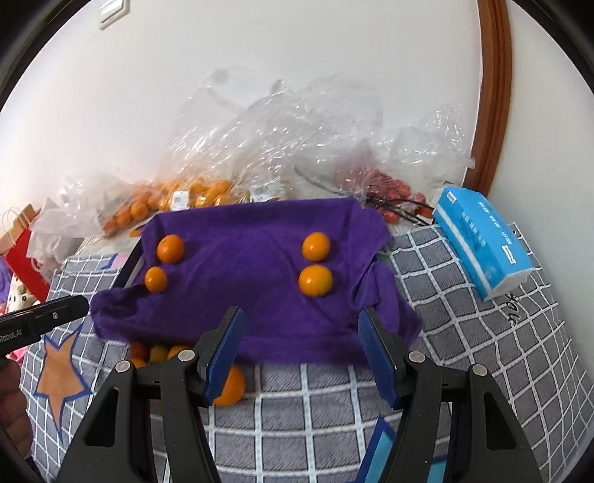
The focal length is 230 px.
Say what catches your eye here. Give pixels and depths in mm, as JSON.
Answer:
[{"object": "blue tissue pack", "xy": [483, 242], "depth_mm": 203}, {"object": "fuzzy purple cloth", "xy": [260, 268], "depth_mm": 272}]

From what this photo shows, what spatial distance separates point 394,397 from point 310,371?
13.5 centimetres

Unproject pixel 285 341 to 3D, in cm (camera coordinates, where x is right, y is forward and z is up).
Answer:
(-1.2, 17.3, -7.1)

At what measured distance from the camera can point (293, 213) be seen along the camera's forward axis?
1.034 feet

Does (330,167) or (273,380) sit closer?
(273,380)

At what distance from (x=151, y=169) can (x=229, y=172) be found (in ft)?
0.737

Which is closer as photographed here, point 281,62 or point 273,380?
point 273,380

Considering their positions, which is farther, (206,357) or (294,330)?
(294,330)

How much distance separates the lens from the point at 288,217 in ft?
1.040

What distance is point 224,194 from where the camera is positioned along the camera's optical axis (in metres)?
0.369

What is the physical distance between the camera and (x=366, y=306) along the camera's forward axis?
20.9 cm

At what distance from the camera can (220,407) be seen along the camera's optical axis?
158mm

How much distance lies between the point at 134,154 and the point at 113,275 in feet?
0.943

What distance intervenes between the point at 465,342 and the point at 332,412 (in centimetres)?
14.5

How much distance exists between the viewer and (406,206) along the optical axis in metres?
0.323

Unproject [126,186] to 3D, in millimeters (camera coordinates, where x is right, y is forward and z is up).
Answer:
(-338, 332, 128)

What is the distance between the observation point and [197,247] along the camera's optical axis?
30.5 cm

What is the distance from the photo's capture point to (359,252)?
0.828 ft
